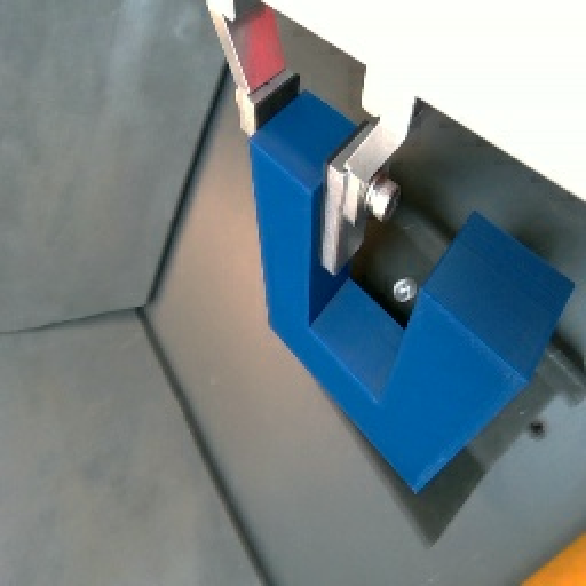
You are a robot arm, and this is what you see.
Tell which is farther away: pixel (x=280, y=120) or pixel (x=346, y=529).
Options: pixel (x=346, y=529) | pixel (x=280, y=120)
pixel (x=346, y=529)
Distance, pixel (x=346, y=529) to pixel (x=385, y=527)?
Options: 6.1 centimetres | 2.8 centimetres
2.8 centimetres
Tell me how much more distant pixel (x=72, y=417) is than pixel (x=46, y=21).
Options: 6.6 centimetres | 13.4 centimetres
6.6 centimetres
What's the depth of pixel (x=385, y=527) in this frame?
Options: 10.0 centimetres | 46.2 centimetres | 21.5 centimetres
21.5 centimetres
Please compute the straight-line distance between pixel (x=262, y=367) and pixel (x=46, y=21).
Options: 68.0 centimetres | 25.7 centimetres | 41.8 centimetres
25.7 centimetres
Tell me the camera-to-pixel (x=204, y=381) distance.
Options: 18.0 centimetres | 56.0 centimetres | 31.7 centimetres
31.7 centimetres
